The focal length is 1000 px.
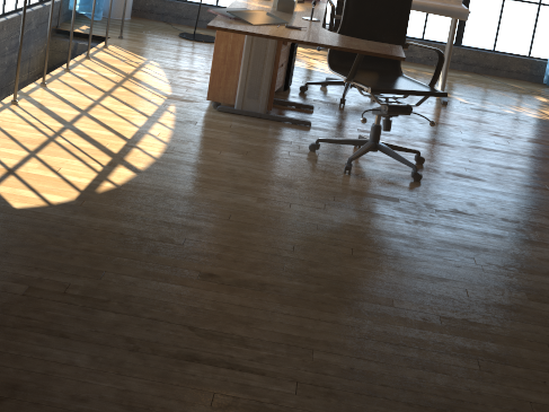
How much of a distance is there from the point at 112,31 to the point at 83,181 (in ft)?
14.0

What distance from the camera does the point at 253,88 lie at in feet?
20.4

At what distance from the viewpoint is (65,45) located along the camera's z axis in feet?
27.0

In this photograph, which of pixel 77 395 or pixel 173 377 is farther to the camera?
pixel 173 377

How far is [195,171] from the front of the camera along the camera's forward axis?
195 inches

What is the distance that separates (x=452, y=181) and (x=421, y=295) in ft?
5.84

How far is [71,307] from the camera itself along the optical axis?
3.30 metres

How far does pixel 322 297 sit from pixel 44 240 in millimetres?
1068

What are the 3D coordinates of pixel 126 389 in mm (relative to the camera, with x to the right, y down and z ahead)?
(-415, 509, 2867)

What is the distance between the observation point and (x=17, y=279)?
343 cm

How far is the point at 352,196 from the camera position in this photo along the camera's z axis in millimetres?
4969

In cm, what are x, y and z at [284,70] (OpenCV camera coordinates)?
(7, -97, 707)

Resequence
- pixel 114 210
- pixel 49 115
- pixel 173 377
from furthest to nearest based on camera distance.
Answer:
pixel 49 115, pixel 114 210, pixel 173 377

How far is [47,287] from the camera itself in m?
3.41

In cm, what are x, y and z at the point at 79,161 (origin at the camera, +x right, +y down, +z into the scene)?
(-94, -21, 480)

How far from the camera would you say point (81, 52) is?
8229 millimetres

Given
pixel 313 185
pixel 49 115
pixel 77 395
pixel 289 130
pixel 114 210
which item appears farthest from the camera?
pixel 289 130

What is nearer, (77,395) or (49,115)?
(77,395)

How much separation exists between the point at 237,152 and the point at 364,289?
5.74 feet

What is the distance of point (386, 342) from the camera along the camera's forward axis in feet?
11.3

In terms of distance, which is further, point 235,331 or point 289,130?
point 289,130

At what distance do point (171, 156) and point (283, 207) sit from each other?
801mm

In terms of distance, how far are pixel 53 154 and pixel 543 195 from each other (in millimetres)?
2669
